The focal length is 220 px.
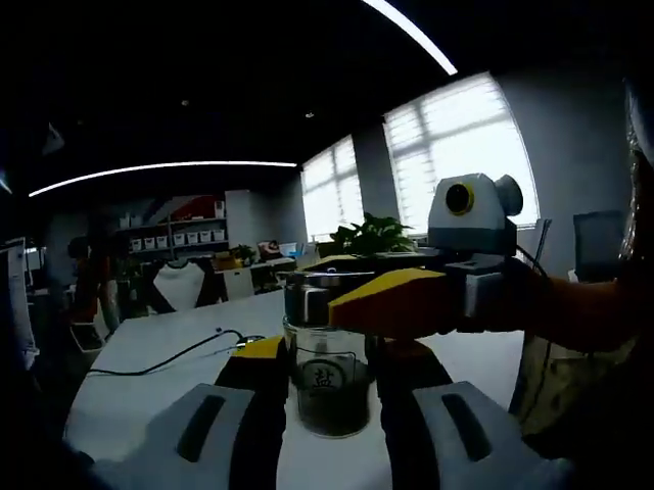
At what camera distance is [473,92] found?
1573 millimetres

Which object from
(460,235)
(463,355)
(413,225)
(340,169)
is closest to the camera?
(460,235)

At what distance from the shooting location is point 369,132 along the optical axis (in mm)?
2861

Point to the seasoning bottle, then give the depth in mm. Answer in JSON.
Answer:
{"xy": [330, 393], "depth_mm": 82}

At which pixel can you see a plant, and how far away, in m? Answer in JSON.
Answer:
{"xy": [374, 234], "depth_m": 0.963}

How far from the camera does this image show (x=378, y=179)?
113.13 inches

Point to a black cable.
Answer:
[170, 359]

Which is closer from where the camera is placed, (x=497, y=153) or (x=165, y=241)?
(x=497, y=153)

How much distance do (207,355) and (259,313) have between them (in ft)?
1.208

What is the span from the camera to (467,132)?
5.917ft

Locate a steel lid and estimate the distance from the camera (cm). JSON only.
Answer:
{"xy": [310, 298], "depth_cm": 8.7}

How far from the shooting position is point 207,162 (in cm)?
300.0

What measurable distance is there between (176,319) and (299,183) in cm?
420.4

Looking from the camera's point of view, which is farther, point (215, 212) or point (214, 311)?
point (215, 212)

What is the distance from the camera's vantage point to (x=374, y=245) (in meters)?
0.948

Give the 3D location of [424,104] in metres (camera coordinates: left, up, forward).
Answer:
(-1.152, 1.764, 2.132)

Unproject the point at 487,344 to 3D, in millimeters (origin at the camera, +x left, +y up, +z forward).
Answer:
(-342, -224, 347)

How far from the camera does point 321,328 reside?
0.279 feet

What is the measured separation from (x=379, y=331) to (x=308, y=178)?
4578 mm

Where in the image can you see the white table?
[144, 388]

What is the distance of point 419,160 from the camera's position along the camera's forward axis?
237.4cm

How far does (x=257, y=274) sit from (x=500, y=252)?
12.791 ft
